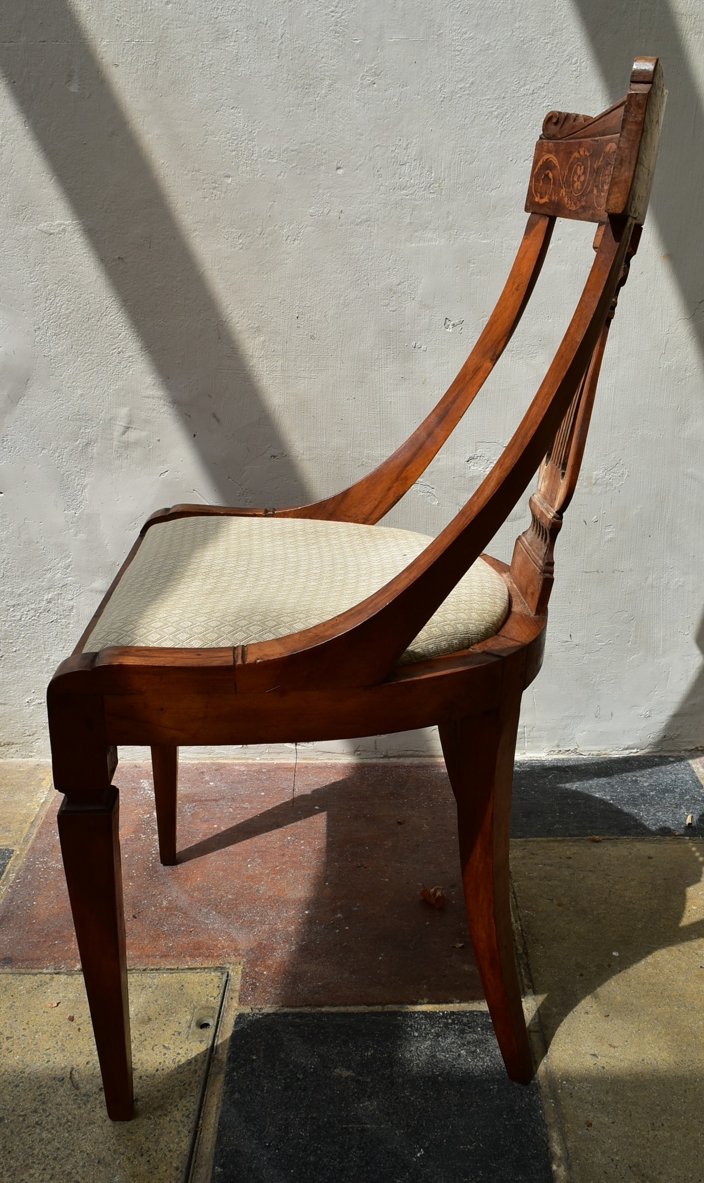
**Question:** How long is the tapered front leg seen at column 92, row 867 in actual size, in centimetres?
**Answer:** 43.3 cm.

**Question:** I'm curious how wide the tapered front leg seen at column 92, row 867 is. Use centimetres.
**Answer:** 4.6 cm.

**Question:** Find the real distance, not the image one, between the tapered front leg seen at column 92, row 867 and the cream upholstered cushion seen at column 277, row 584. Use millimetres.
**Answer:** 331 mm.

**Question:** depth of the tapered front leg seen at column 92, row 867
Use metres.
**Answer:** 1.268 m.

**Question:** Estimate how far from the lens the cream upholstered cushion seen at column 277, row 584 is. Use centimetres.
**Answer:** 137.7 cm.

